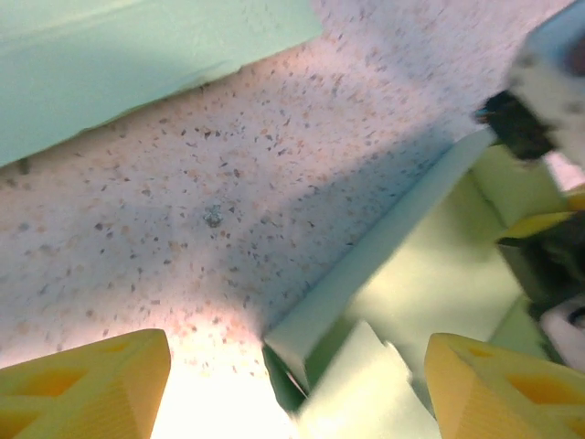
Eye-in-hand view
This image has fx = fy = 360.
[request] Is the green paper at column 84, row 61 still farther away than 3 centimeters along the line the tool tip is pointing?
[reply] Yes.
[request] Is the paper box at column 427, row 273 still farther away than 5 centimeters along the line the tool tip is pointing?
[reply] Yes.
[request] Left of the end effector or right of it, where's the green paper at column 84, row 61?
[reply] I'd say left.
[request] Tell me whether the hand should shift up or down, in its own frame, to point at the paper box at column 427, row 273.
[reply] Go down.
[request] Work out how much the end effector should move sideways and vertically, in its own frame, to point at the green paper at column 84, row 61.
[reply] Shift 7.3 centimeters left and 6.6 centimeters up.
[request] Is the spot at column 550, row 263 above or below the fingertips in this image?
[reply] The spot at column 550, row 263 appears above the fingertips in the image.
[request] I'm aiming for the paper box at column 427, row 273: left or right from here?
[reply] I'm going with right.
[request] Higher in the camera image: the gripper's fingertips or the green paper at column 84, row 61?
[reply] In the camera image, the green paper at column 84, row 61 appears higher than the gripper's fingertips.
